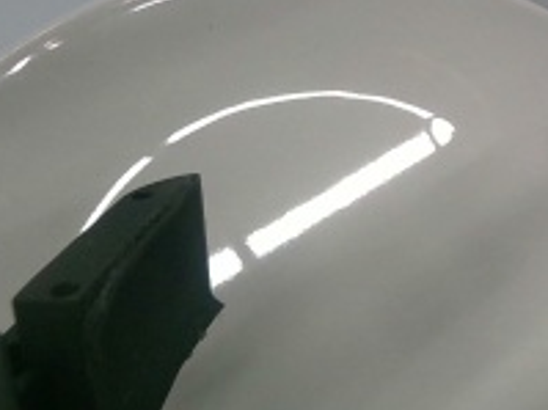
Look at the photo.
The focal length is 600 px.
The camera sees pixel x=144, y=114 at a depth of 6 inches.
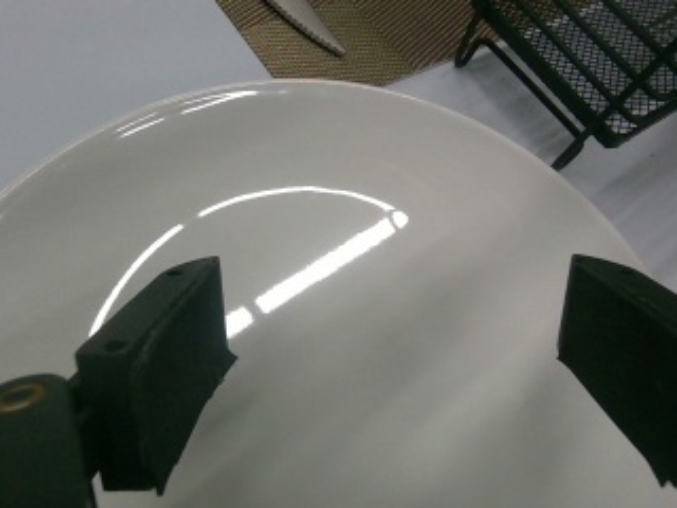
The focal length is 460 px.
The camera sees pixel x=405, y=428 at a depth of 5 inches.
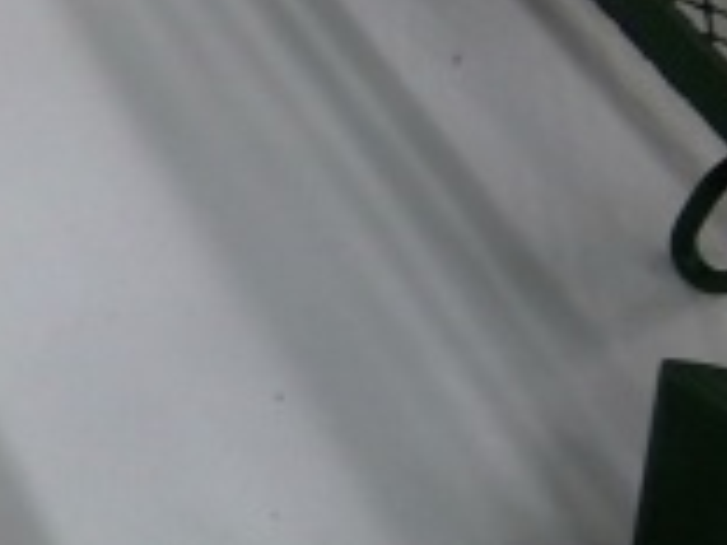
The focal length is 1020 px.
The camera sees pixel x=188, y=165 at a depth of 5 inches.
